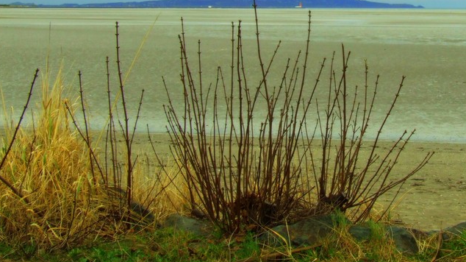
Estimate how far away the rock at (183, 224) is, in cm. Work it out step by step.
Endpoints: (164, 219), (209, 231)
Actual span: about 36.8 cm
Apparent span = sqrt((209 - 164)^2 + (231 - 219)^2) = 47 px
Focal length: about 750 px
Depth = focal length * actual span / apparent span = 750 * 36.8 / 47 = 587.2 cm
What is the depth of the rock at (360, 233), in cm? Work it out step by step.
Endpoints: (348, 232), (371, 232)
Actual span: about 17.5 cm
Apparent span = 371 - 348 = 23 px
Depth = focal length * actual span / apparent span = 750 * 17.5 / 23 = 570.7 cm
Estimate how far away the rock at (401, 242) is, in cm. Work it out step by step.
Endpoints: (395, 225), (414, 254)
Actual span: about 25.6 cm
Apparent span = sqrt((414 - 395)^2 + (254 - 225)^2) = 35 px
Depth = focal length * actual span / apparent span = 750 * 25.6 / 35 = 548.6 cm
